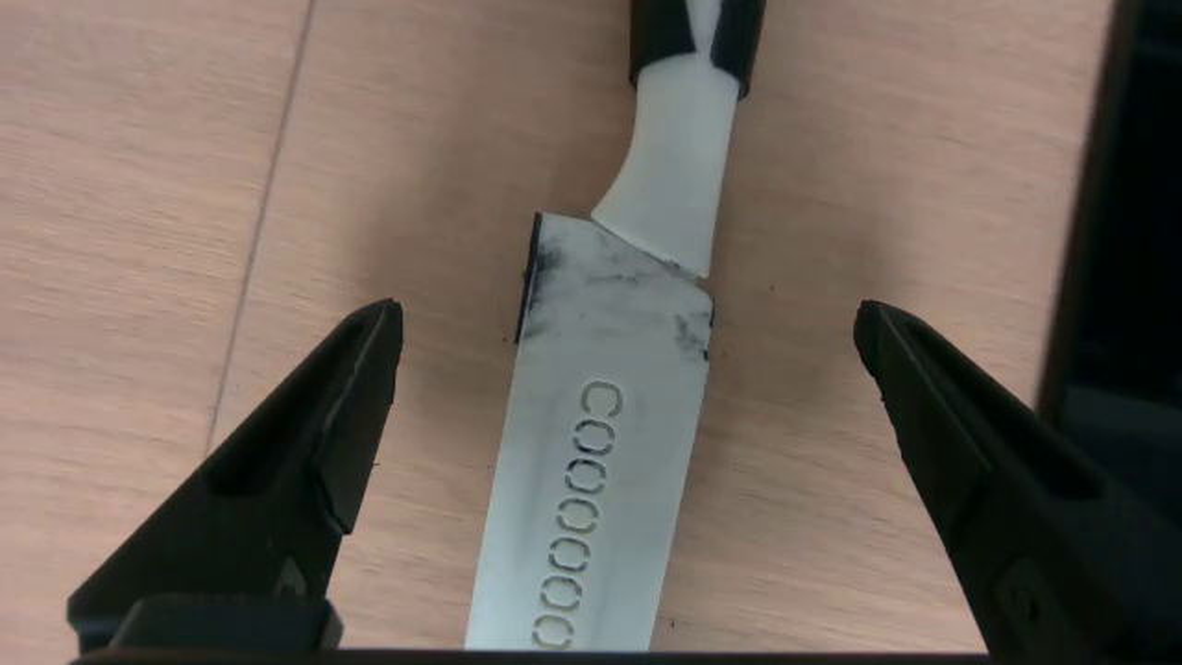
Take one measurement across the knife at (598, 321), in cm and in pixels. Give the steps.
Real span ≈ 4.4 cm
Edges: (521, 309), (707, 340)
Apparent span = √((707 - 521)² + (340 - 309)²) = 189 px
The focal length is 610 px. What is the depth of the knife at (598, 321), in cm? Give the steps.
Depth = focal length · real span / apparent span = 610 · 4.4 / 189 = 14.2 cm
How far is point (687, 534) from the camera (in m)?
0.156
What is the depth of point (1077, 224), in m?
0.164
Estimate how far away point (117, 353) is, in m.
0.155
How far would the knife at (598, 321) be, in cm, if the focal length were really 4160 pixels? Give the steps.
Depth = focal length · real span / apparent span = 4160 · 4.4 / 189 = 96.8 cm
